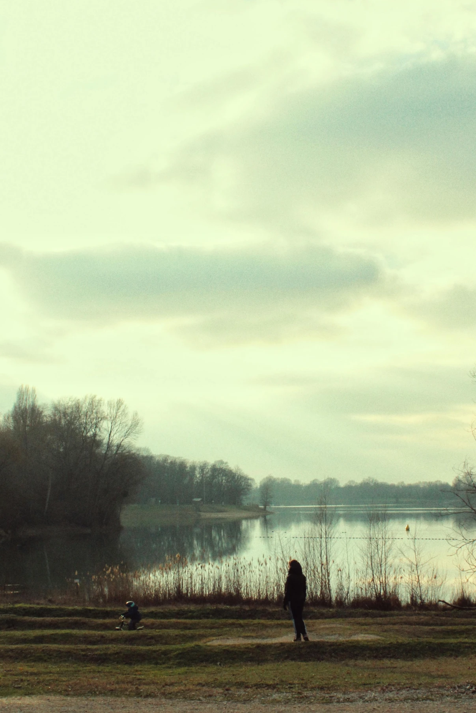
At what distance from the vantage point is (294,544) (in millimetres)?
31636

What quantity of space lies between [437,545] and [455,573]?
1412 cm

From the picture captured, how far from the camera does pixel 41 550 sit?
58135 mm

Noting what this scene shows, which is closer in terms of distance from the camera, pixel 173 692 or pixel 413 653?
pixel 173 692

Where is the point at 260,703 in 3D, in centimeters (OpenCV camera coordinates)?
(33, 505, 1012)

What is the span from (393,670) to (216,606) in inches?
393

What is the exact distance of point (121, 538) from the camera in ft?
235

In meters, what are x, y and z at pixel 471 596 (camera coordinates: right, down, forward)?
(7.84, 8.06, 23.40)

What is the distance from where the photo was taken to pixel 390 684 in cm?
1120

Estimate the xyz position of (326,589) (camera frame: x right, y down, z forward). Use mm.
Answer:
(2879, 7635, 22813)

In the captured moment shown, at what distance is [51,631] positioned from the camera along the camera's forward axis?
16.9 m

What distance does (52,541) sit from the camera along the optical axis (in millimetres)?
68994

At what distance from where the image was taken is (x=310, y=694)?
10.7 metres

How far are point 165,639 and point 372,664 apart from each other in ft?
16.6

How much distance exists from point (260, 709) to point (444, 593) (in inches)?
719

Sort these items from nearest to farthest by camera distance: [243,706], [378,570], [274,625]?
1. [243,706]
2. [274,625]
3. [378,570]

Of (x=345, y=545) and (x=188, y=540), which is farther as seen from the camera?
(x=188, y=540)

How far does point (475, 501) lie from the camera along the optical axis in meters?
22.5

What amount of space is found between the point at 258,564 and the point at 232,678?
14.4 meters

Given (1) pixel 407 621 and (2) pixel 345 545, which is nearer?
(1) pixel 407 621

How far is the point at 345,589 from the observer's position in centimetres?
2378

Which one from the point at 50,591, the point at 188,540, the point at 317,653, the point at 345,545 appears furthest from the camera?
the point at 188,540

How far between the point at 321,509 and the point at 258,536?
43686 millimetres
